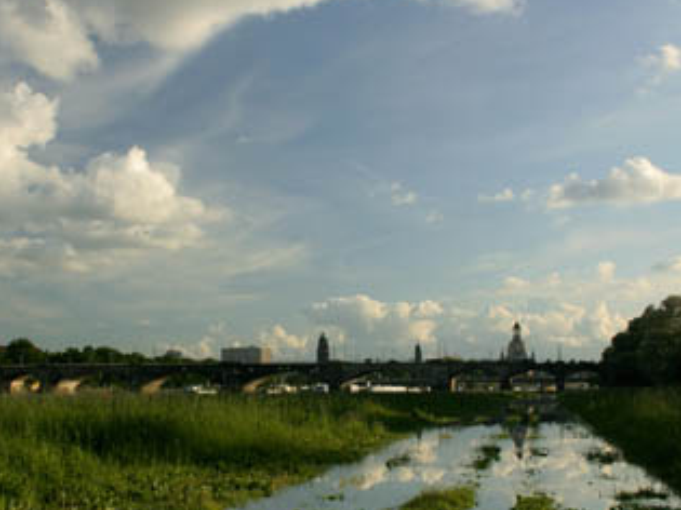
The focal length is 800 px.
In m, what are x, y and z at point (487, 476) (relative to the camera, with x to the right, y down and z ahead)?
(3.94, 6.04, 21.89)

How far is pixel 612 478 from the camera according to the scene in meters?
21.6

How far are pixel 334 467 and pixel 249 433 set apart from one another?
10.6 ft

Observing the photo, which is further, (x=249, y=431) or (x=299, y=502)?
(x=249, y=431)

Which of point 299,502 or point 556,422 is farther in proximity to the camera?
point 556,422

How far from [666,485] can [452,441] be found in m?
15.5

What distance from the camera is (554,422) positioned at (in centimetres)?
5172

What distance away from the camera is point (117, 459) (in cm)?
1973

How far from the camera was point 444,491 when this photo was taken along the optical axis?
1808cm

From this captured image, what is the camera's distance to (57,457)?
17.1 m

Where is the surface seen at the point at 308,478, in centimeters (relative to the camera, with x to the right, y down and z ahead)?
(-88, 595, 2094)

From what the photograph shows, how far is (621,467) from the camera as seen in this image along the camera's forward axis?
24394mm

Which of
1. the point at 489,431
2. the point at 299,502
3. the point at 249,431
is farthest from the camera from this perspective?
the point at 489,431

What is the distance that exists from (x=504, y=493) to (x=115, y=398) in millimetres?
16047

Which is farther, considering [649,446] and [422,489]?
[649,446]

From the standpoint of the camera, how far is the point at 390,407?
53695 mm

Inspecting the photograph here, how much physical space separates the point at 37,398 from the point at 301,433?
1001cm

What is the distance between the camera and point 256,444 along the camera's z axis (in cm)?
2483

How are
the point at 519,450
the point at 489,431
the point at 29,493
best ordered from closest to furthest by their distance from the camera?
the point at 29,493
the point at 519,450
the point at 489,431

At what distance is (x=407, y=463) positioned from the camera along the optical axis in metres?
25.4

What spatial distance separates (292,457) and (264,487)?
20.2ft

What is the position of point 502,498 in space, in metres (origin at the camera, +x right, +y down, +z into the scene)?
(3.54, 5.40, 17.85)

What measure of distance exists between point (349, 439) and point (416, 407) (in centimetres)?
2873
